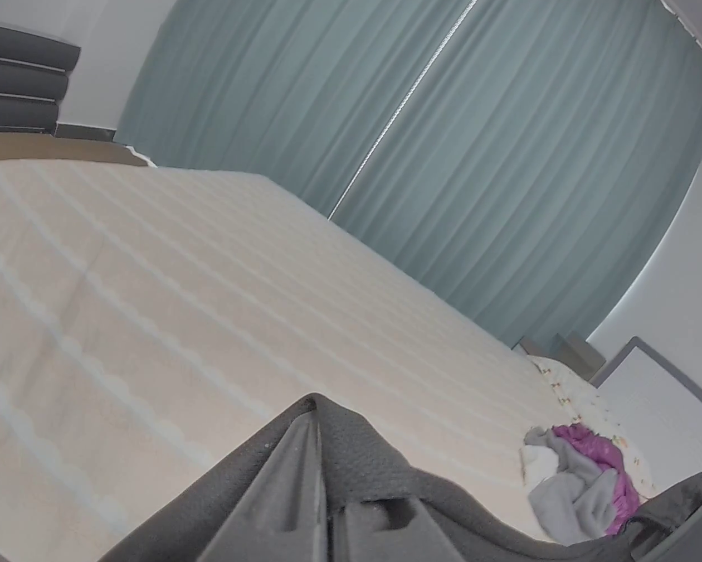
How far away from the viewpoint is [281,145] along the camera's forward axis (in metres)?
1.411

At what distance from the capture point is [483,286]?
58.80 inches

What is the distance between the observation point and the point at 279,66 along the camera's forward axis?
1277 millimetres

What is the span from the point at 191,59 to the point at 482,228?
1.938m

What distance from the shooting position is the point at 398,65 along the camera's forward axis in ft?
3.966

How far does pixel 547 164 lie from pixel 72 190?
1.770m

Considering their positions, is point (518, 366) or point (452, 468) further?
point (518, 366)

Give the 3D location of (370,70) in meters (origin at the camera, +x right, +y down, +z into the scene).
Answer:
(0.113, -1.042, 1.234)

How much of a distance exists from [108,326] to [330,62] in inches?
61.08

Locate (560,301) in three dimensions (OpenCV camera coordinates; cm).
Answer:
(120.6, 12.3, 146.2)

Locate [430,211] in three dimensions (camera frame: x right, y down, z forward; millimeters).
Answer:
(403, -347, 1416)

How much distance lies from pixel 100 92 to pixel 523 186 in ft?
8.268

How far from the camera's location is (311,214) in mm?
1078

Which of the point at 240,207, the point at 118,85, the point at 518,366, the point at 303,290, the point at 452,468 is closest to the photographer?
the point at 452,468

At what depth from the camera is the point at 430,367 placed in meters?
0.573

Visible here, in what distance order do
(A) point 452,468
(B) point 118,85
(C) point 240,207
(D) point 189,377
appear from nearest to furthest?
1. (D) point 189,377
2. (A) point 452,468
3. (C) point 240,207
4. (B) point 118,85

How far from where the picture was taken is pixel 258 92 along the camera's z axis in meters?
1.334

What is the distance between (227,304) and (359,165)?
1215mm

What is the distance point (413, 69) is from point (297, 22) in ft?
2.207

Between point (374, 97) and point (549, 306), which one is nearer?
point (374, 97)

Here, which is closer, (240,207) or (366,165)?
(240,207)

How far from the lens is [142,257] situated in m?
0.322

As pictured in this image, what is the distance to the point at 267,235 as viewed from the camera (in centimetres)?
64.9
